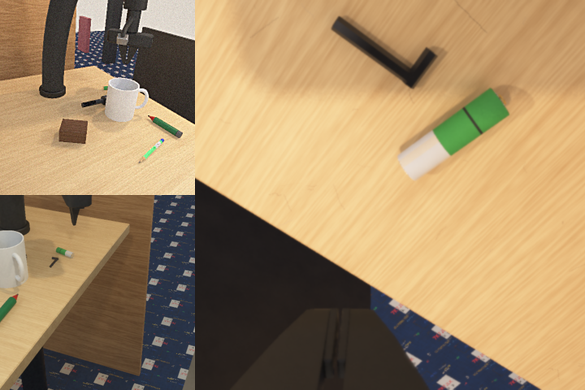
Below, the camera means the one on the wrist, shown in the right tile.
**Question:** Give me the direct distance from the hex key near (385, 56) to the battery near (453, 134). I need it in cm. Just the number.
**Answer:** 4.3

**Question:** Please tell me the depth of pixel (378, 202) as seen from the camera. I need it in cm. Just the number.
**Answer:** 21.6

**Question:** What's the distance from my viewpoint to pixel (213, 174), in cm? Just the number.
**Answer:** 20.7

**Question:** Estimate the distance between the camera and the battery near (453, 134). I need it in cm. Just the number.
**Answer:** 18.7

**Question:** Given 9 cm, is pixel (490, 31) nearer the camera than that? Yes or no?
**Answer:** no

